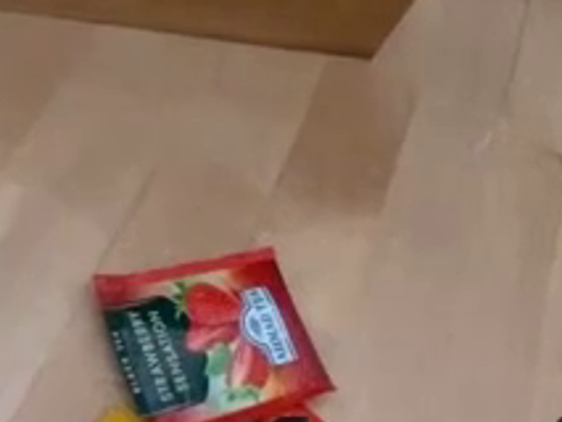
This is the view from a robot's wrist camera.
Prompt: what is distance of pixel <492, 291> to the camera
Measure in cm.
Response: The camera is 38.4 centimeters from pixel <492, 291>.

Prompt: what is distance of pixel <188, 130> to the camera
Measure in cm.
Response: The camera is 36.4 centimeters from pixel <188, 130>.

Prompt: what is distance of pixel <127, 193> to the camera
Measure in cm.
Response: The camera is 33.5 centimeters from pixel <127, 193>.

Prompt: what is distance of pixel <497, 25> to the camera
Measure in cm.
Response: The camera is 49.3 centimeters from pixel <497, 25>.

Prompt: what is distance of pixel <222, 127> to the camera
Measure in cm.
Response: The camera is 37.2 centimeters from pixel <222, 127>.

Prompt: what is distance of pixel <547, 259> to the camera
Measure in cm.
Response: The camera is 41.0 centimeters from pixel <547, 259>.

